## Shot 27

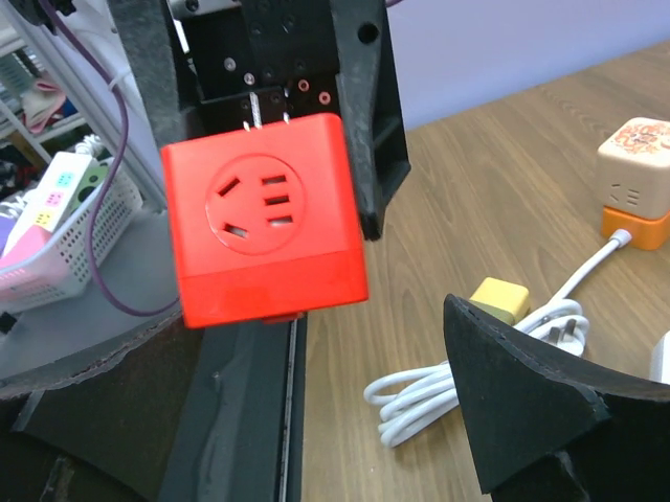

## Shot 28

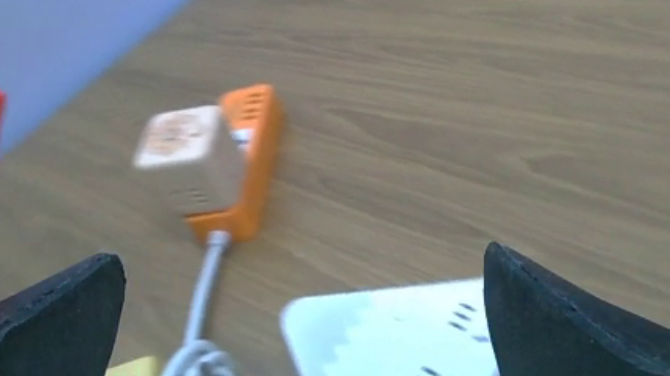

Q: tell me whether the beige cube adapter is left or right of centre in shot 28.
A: Left.
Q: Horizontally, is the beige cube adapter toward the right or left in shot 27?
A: Right.
